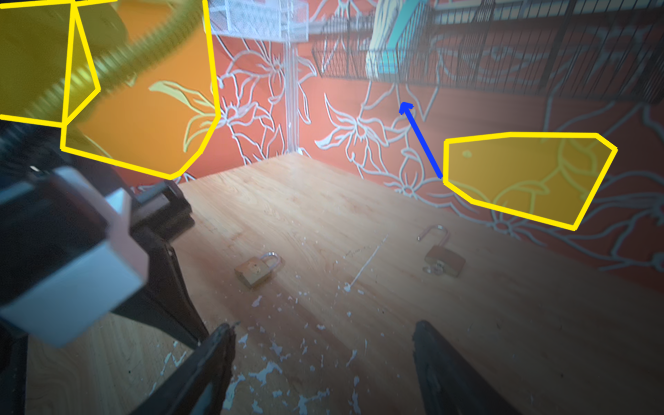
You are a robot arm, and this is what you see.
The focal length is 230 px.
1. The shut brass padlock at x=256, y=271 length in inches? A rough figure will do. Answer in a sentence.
Based on the photo, the length of the shut brass padlock at x=256, y=271 is estimated at 3 in.
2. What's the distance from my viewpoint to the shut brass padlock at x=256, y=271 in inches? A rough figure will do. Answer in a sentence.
The shut brass padlock at x=256, y=271 has a depth from the camera of 15 in.
